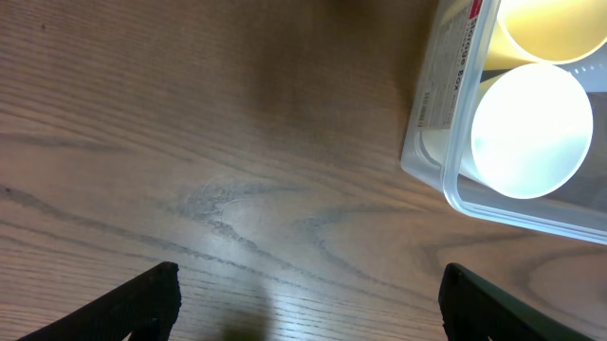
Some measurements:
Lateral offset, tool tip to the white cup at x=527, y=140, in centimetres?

right by 13.5 centimetres

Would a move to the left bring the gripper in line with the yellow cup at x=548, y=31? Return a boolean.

false

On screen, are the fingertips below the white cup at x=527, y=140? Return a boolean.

true

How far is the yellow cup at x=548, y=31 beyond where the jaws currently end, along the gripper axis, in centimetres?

14.1 centimetres

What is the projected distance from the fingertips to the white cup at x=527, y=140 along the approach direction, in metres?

0.105 metres

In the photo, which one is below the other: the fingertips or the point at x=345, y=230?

the fingertips

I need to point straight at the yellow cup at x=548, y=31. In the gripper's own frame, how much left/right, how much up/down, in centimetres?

right by 15.3 centimetres; up by 6.8 centimetres

